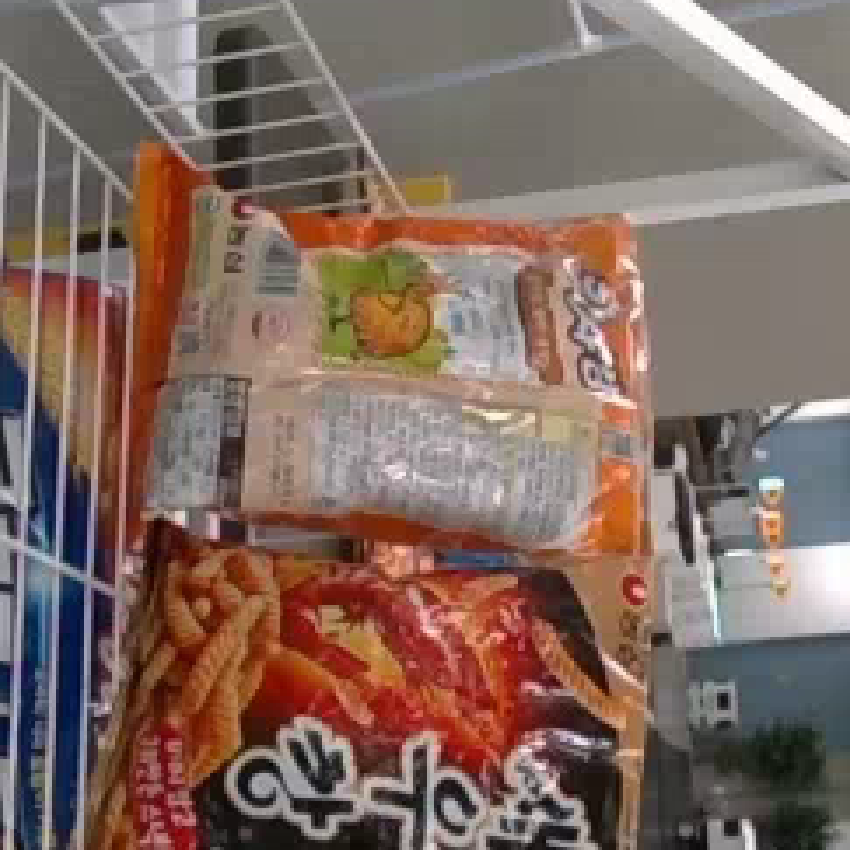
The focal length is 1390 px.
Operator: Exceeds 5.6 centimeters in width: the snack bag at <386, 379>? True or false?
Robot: True.
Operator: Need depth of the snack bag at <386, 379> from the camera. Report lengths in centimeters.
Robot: 53.5
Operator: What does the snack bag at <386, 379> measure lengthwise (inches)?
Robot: 8.1
